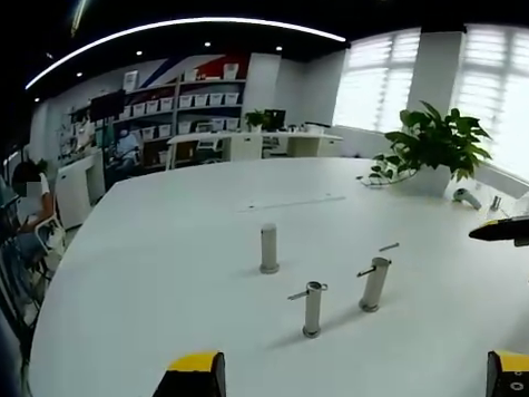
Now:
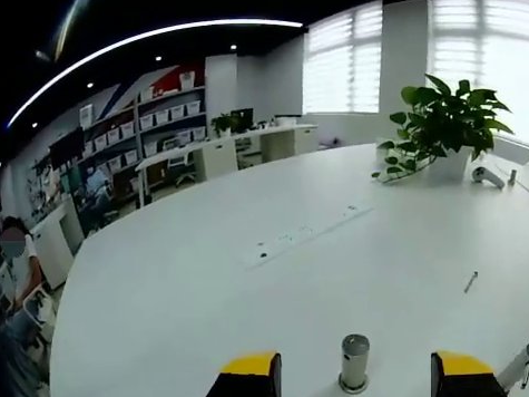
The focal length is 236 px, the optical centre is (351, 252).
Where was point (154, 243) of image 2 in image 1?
[177, 191]
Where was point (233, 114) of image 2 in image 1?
[266, 112]
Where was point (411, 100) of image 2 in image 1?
[407, 123]
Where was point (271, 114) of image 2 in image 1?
[302, 120]
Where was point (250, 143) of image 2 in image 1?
[277, 143]
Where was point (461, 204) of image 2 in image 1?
[424, 209]
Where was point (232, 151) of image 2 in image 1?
[258, 146]
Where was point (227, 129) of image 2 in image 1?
[258, 126]
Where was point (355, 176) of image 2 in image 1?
[343, 176]
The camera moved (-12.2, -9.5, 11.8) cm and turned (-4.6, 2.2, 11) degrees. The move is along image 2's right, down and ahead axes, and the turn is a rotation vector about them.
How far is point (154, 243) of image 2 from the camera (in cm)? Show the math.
Match in image 1: (177, 191)
Lens distortion: too large to triangulate
Estimated depth: about 37.1 cm
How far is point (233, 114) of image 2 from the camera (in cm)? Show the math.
Match in image 1: (266, 112)
Lens distortion: too large to triangulate
Estimated depth: about 263.2 cm
